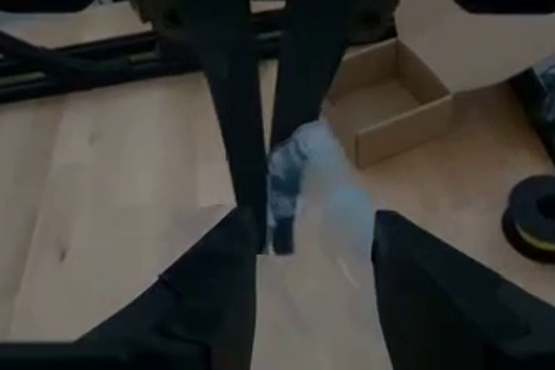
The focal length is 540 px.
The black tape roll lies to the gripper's right.
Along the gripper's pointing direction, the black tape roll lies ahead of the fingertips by 11.5 inches.
